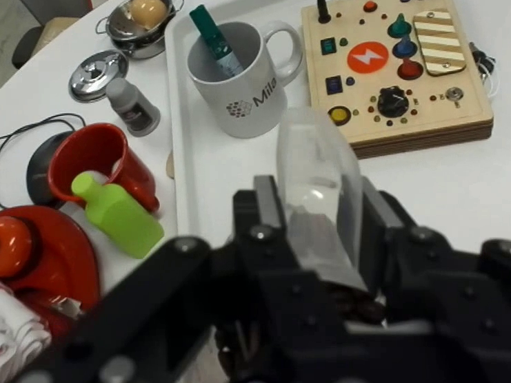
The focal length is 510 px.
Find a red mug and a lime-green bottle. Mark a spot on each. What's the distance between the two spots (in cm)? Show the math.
Red mug: pixel (133, 175), depth ~ 51.6 cm
Lime-green bottle: pixel (122, 217), depth ~ 47.3 cm
Offset across the image ~ 3.8 cm
Depth offset = 51.6 - 47.3 = 4.3 cm
Straight-line distance = sqrt(offset across the image**2 + depth offset**2) = sqrt(3.8**2 + 4.3**2) = 5.7 cm
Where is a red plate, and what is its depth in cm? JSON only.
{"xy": [76, 251], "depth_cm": 54.0}
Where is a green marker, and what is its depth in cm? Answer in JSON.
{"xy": [216, 44], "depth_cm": 50.8}
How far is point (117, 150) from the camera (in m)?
0.548
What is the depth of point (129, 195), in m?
0.481
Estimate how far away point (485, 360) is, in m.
0.078
